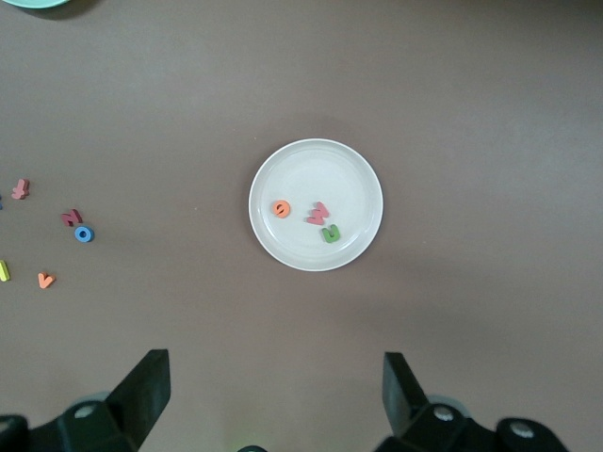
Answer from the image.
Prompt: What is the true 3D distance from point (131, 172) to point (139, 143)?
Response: Somewhere around 4.7 cm.

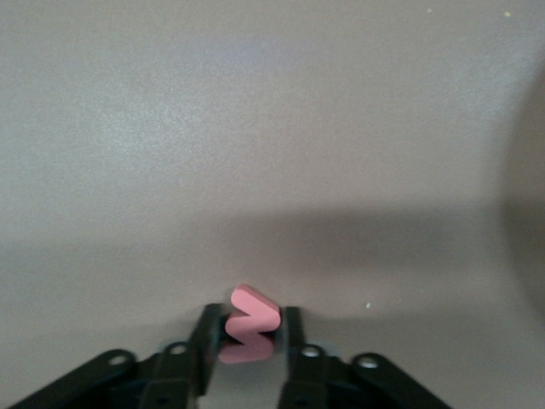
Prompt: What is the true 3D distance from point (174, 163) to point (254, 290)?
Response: Somewhere around 7.0 cm.

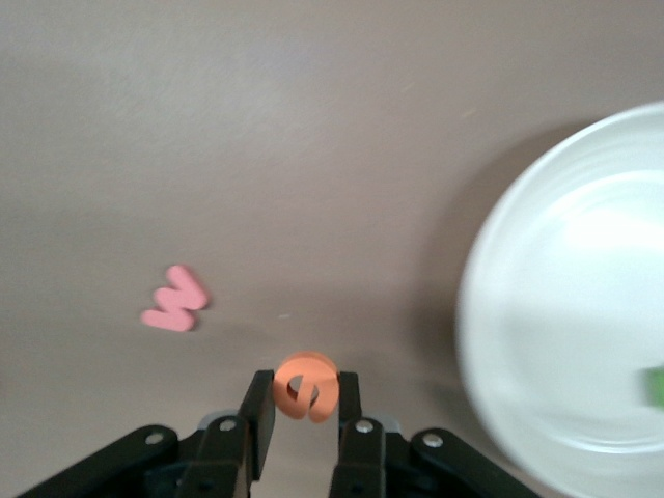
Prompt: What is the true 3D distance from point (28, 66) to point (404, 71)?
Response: Somewhere around 19.1 cm.

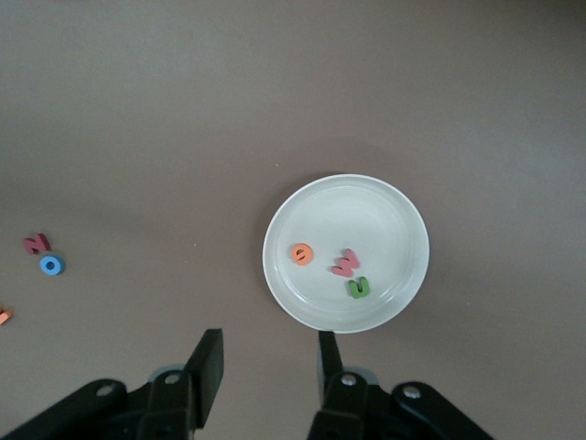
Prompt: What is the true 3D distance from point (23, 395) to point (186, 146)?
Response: Somewhere around 42.2 cm.

